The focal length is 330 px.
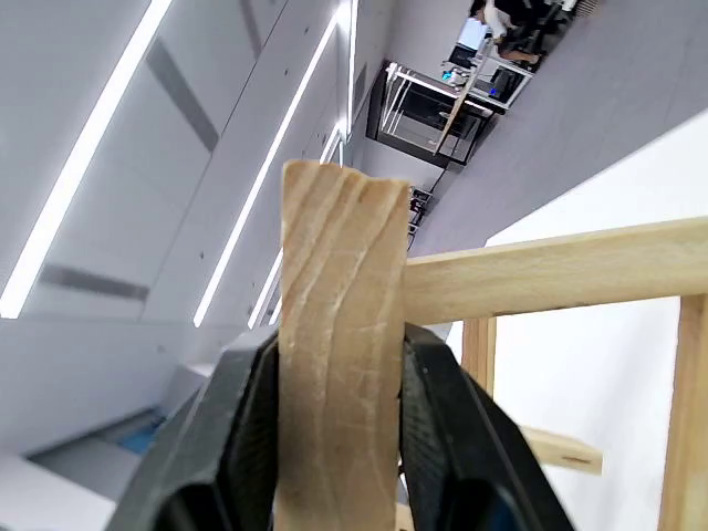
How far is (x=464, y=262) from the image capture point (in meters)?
0.096

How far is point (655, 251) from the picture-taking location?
0.324ft

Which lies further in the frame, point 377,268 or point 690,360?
point 690,360

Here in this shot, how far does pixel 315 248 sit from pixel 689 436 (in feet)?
0.482

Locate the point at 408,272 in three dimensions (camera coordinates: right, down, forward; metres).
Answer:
(0.016, -0.005, 0.091)

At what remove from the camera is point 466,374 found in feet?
0.230

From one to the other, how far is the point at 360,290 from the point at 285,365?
24mm

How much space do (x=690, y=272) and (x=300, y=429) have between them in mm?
121

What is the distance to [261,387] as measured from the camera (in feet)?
0.224

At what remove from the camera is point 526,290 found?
99mm

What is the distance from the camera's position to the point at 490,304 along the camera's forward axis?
9.7 centimetres

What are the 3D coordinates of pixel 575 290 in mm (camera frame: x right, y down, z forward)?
(67, -1, 99)

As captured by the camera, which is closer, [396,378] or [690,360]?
[396,378]

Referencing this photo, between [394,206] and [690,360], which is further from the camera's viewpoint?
[690,360]

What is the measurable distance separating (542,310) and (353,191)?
0.067 meters

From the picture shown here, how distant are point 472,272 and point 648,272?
53 millimetres

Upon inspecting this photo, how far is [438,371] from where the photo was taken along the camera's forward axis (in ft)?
0.225

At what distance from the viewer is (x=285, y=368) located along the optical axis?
77 mm

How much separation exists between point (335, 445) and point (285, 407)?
14 mm

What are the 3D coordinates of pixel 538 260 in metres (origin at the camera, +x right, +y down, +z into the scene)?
(0.056, -0.010, 0.099)

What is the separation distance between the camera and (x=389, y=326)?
0.257 feet
